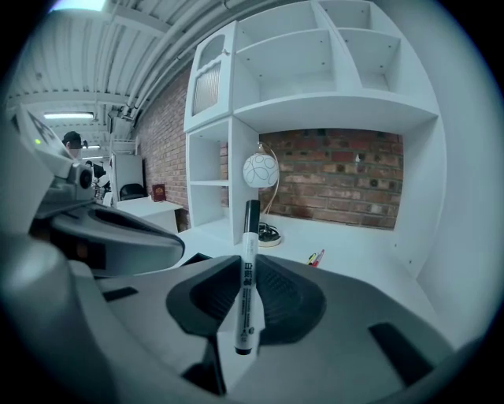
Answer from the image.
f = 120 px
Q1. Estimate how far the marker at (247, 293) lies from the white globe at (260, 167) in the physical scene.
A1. 341 mm

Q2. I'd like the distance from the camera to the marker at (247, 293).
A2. 97 mm

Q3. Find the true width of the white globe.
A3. 119 mm

